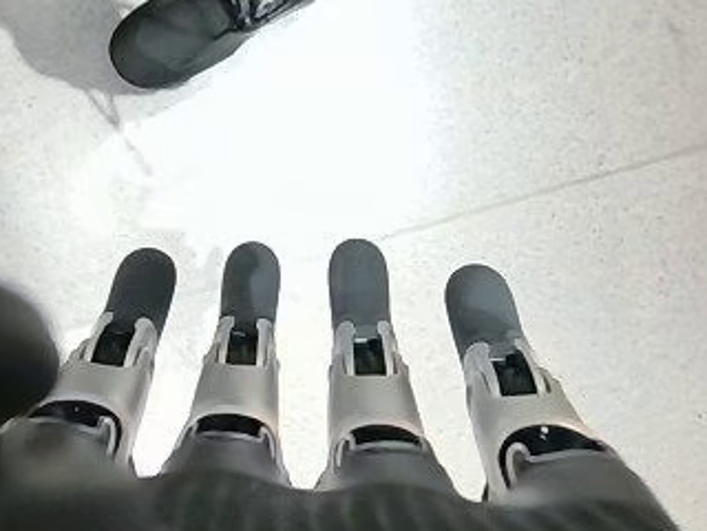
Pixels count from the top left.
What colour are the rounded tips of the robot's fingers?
Dark grey
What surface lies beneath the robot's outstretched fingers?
A pale, speckled floor lies beneath the fingers.
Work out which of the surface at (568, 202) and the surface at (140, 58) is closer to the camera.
surface at (140, 58)
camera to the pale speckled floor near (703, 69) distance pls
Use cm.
59.6
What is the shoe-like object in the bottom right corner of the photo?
The shoe-like object is actually at the top left, not the bottom right.
